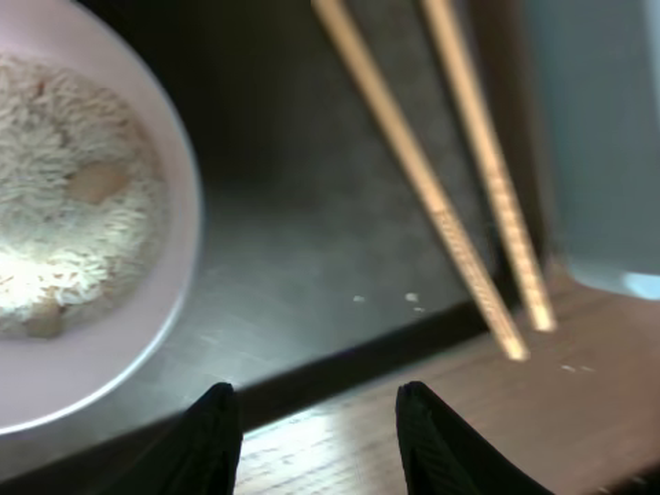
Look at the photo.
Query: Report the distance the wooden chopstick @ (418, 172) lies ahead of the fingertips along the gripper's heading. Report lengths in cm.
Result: 9.7 cm.
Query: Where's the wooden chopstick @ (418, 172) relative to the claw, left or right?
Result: Right.
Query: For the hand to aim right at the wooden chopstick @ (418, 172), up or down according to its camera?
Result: Up.
